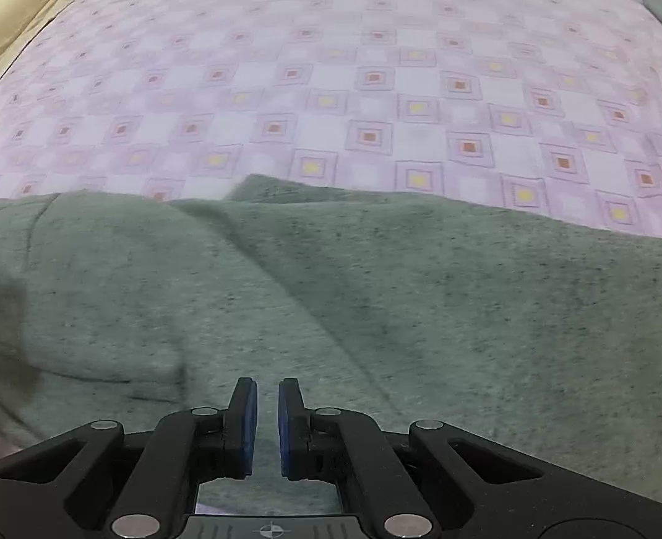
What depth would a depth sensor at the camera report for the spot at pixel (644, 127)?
34.4 cm
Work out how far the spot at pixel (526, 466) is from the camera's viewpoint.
7.4 cm
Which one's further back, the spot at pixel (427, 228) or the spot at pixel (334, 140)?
the spot at pixel (334, 140)
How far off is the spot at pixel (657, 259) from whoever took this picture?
27.4 cm
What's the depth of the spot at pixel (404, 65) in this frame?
41.1 cm
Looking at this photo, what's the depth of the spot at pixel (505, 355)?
25.2 cm
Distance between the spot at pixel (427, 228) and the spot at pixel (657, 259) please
17.3 cm
